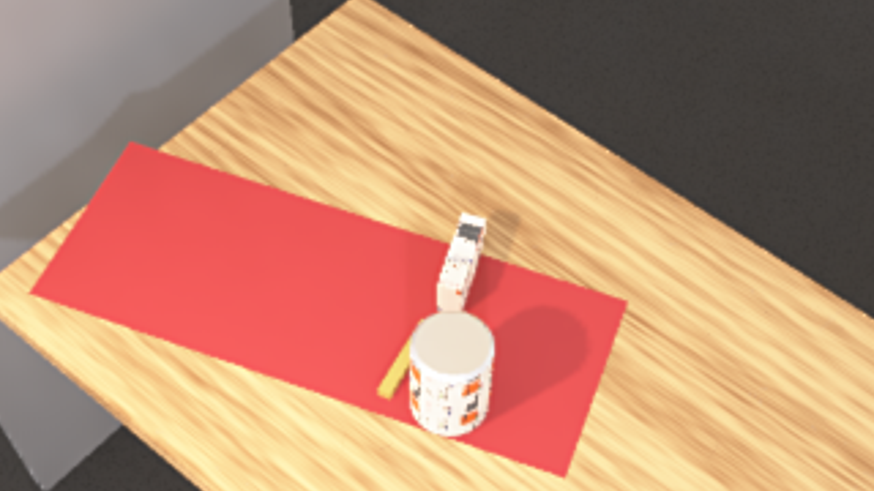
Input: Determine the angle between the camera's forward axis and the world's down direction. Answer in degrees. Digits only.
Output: 36
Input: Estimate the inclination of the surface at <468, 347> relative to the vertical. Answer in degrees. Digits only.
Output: 90
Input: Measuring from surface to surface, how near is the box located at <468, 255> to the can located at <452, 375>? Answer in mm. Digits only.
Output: 61
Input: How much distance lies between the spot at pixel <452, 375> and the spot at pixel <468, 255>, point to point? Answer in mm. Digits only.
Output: 182
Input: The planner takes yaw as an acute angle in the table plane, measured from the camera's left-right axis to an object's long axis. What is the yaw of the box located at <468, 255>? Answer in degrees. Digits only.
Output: 74
